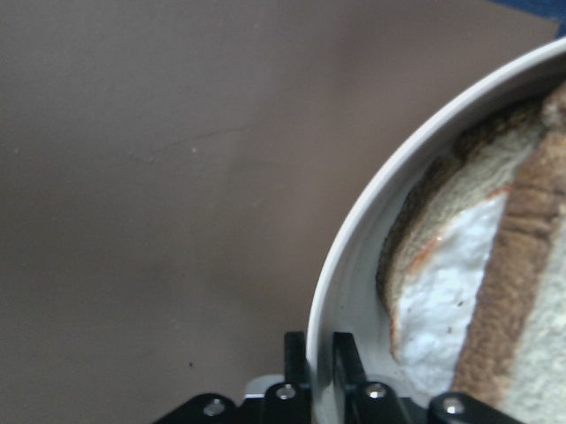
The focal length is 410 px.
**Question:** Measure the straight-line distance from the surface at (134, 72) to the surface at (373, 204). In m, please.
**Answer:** 0.082

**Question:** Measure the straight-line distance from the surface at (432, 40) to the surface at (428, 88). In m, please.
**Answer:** 0.015

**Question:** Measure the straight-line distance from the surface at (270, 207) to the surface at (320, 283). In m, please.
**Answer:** 0.032

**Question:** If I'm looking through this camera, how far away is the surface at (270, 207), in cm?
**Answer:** 14.3

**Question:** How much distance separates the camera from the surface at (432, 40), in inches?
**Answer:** 5.2

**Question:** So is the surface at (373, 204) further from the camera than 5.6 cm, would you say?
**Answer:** yes

